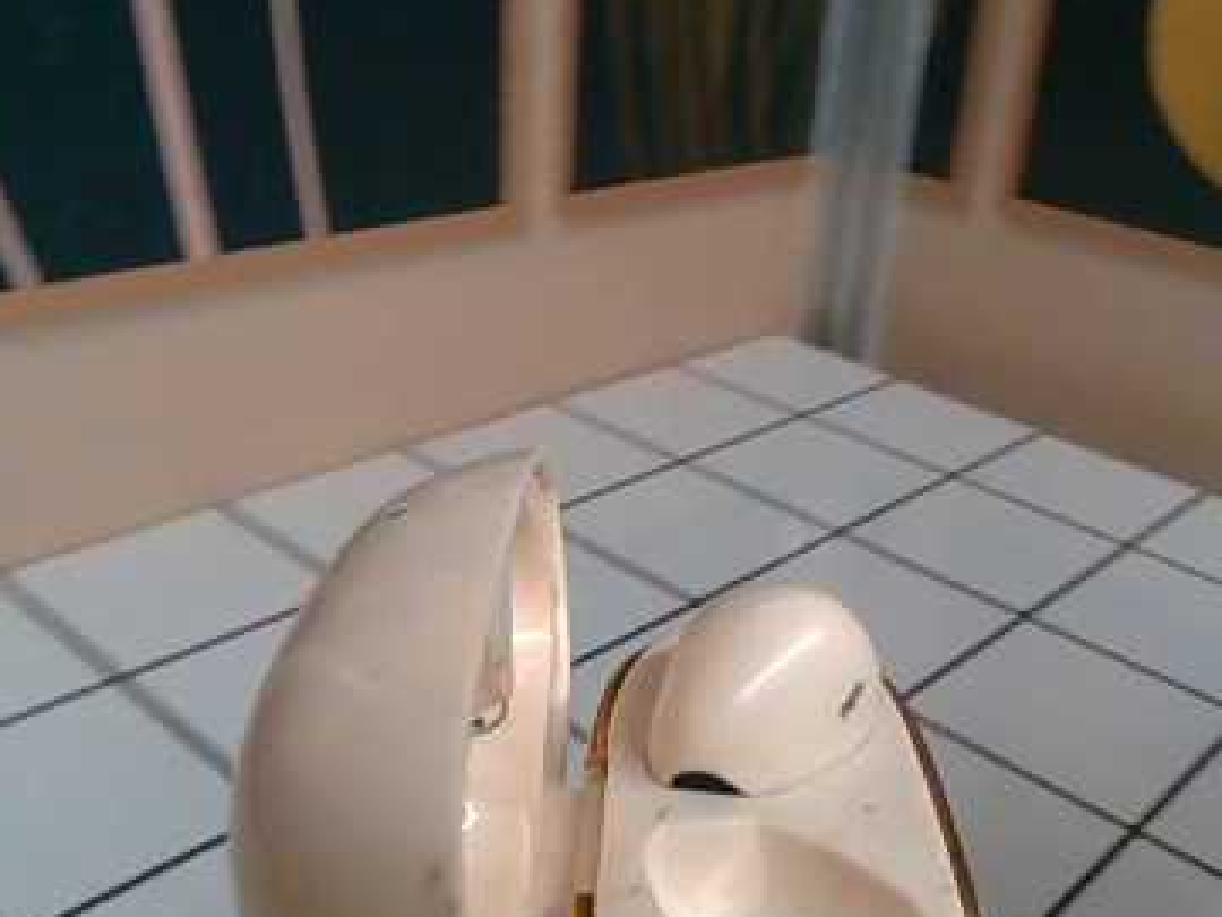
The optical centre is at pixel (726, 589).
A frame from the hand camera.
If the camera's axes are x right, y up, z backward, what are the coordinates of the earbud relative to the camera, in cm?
(0.3, -0.6, -8.6)
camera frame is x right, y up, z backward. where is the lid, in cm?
(-1.5, -1.1, -6.1)
